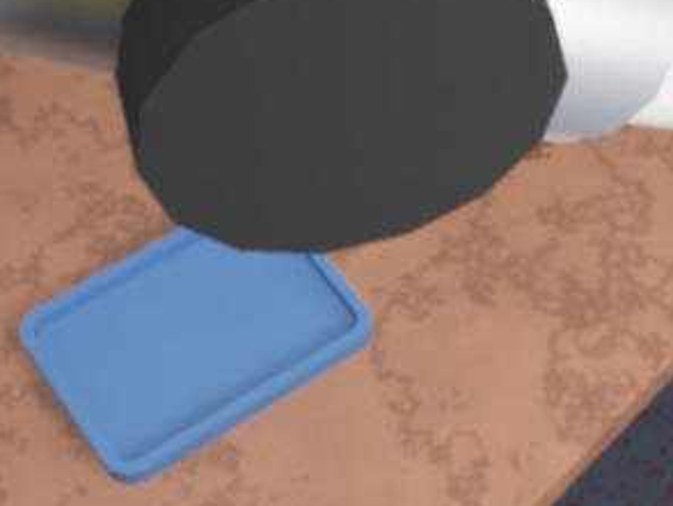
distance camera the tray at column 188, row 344 0.771 meters.
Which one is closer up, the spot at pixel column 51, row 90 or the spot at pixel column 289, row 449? The spot at pixel column 289, row 449.
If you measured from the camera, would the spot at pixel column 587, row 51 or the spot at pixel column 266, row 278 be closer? The spot at pixel column 587, row 51.
